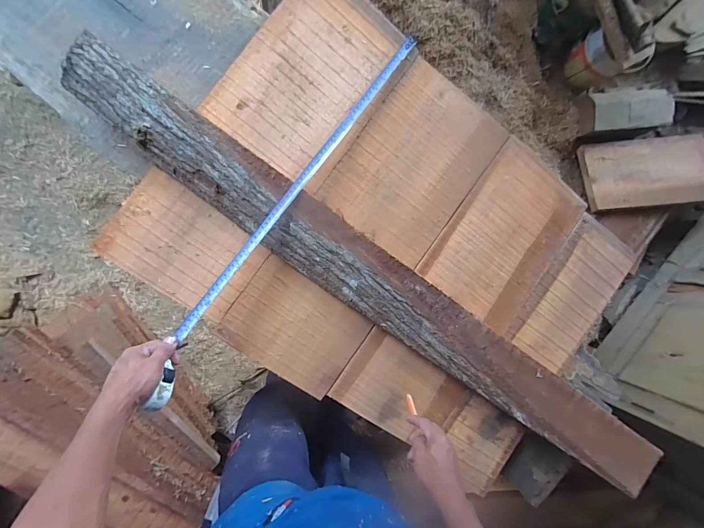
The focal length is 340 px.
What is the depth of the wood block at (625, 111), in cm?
120.4
